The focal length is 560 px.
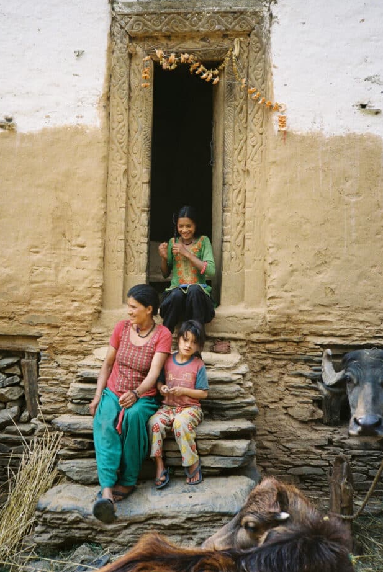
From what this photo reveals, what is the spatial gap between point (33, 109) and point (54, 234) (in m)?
1.24

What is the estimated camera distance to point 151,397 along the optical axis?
4274 mm

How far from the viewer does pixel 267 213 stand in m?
5.42

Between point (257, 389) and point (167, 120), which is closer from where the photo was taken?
point (257, 389)

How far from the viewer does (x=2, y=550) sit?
13.5 ft

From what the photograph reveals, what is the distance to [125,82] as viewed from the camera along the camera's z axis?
5.53 m

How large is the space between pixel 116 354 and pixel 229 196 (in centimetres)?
207

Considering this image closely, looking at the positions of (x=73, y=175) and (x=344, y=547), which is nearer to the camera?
(x=344, y=547)

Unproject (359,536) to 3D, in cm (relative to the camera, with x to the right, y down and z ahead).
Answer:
(140, 210, 474)

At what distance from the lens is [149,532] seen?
6.98ft

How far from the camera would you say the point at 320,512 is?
2205mm

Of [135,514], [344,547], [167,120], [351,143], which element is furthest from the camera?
[167,120]

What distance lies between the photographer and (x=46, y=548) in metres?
3.99

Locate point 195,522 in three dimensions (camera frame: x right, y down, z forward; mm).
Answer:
(25, 1629, 3884)

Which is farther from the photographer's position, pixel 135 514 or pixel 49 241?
pixel 49 241

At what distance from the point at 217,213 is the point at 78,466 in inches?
113

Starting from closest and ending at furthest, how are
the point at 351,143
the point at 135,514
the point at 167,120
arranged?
the point at 135,514
the point at 351,143
the point at 167,120

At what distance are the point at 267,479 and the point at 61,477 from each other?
3.18 m

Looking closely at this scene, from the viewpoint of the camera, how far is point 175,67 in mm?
6008

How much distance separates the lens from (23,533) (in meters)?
4.36

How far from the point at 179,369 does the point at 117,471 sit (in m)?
0.87

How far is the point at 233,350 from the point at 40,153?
8.78ft

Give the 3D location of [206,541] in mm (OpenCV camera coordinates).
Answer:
(65, 1120, 2470)
